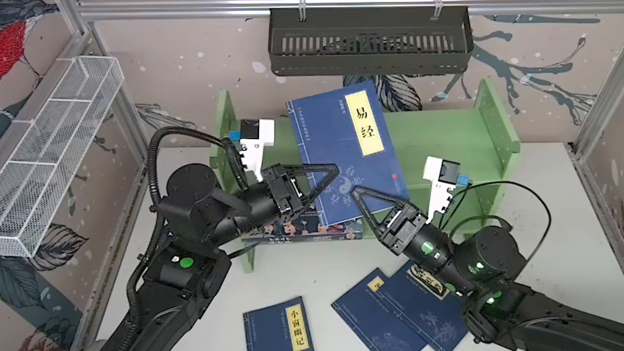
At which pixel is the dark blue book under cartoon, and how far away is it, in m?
(373, 307), 0.928 m
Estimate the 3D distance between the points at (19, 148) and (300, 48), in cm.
53.5
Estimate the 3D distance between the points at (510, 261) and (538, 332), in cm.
9.0
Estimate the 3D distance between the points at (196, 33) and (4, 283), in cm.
61.4
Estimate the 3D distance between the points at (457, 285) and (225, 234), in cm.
30.9
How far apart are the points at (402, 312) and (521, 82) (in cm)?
63.8
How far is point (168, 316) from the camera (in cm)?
49.4
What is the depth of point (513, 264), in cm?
54.1
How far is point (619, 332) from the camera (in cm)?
49.7
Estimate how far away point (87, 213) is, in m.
1.007
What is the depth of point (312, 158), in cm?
63.6
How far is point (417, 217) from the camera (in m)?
0.583
